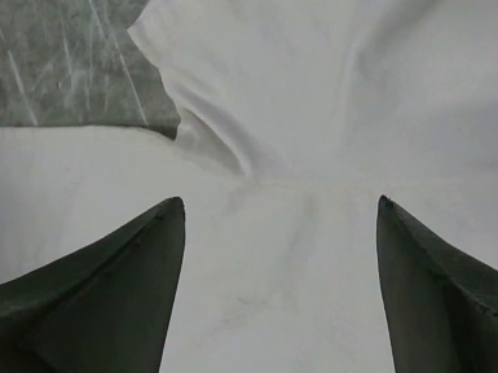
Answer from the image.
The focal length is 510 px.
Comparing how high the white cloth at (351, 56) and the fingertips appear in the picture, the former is higher.
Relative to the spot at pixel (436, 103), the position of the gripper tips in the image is lower.
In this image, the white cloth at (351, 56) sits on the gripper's right.
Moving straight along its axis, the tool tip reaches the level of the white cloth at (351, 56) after 9.8 cm.
